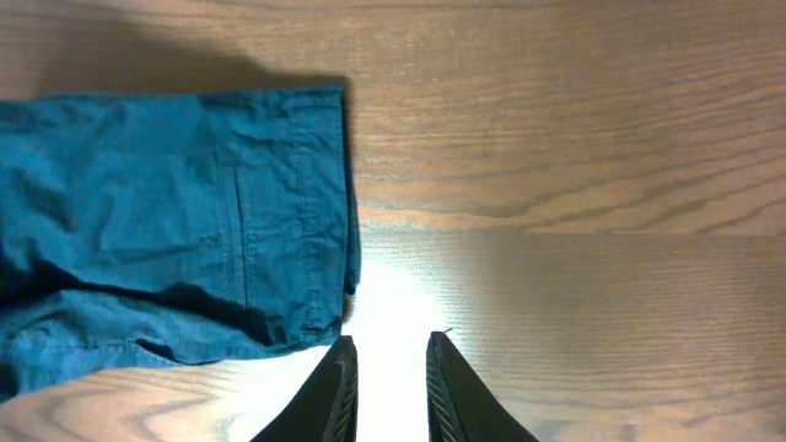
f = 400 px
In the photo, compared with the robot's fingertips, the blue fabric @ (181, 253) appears higher.
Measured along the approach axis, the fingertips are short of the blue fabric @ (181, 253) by 0.25 m.
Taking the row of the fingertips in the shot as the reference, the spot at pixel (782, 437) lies below it.
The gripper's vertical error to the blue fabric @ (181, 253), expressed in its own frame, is 0.11 m down.
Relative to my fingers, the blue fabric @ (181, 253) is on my left.
